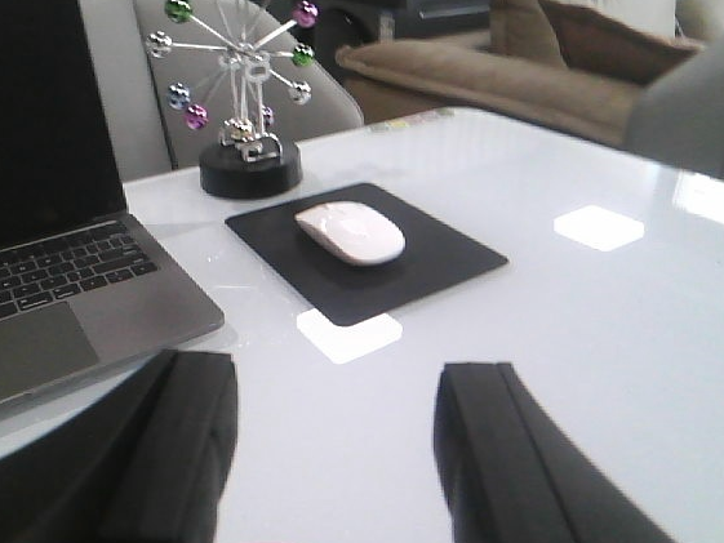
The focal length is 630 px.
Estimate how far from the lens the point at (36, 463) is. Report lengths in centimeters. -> 7.7 cm
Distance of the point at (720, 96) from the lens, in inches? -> 33.5 in
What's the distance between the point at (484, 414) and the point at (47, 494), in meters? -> 0.059 m
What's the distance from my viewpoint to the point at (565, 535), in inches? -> 2.9 in
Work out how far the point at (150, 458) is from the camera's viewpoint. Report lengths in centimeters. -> 8.6 cm
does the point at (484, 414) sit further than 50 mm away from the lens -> yes
